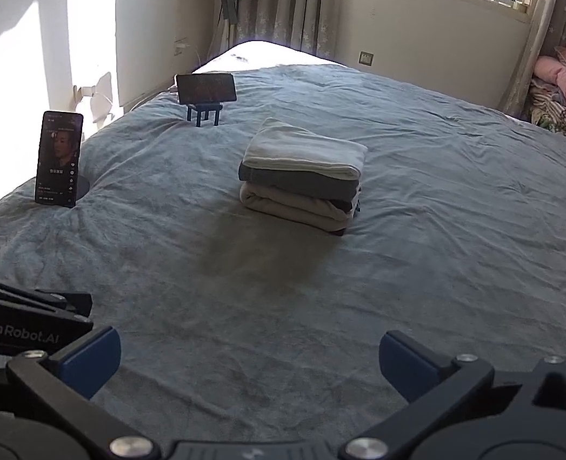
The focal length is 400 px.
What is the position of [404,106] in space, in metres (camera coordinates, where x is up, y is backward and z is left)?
(0.426, -1.306, -0.426)

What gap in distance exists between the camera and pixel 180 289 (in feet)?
1.717

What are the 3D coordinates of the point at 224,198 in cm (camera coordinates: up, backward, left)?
(5.7, -70.5, 10.4)

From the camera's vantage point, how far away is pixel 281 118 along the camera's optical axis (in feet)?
3.392

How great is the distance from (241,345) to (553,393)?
1.387ft

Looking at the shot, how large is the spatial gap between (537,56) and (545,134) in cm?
100.2

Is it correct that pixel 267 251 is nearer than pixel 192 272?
No

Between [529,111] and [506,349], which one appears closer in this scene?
[506,349]

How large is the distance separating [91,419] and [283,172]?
59.8 centimetres

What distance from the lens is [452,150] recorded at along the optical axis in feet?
3.457

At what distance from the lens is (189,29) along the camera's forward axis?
2282 millimetres

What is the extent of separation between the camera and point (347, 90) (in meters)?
1.344

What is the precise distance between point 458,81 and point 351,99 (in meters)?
1.551

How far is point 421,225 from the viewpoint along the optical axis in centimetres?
72.5

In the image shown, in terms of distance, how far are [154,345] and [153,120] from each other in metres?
0.640

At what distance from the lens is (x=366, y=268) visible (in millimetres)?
607

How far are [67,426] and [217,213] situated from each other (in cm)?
61.8

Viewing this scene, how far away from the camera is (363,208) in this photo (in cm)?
73.9

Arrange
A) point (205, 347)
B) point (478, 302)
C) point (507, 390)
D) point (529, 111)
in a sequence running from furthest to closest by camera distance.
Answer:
point (529, 111) → point (478, 302) → point (205, 347) → point (507, 390)

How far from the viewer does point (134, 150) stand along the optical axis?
0.793 meters

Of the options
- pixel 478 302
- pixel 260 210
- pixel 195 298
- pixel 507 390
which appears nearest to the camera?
pixel 507 390

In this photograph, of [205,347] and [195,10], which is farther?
[195,10]

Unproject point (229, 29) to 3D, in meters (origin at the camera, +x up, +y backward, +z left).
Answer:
(1.321, -2.399, 0.331)
